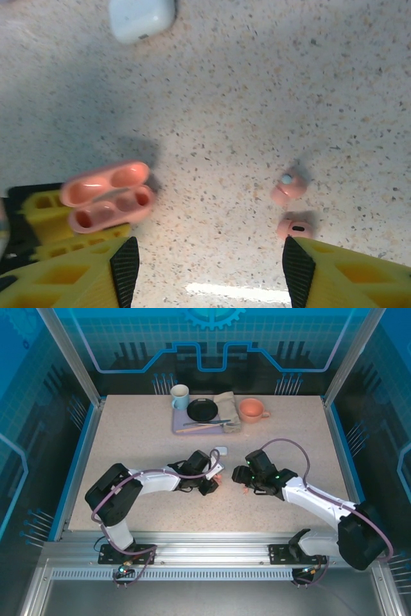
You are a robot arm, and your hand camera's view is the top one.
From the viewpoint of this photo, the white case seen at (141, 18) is 191mm away.
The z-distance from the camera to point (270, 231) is 167mm.
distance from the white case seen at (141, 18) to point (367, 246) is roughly 218mm
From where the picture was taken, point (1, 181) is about 306mm away.
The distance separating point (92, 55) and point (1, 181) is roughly 201mm.
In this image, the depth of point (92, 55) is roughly 242mm.
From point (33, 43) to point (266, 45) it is 269mm.
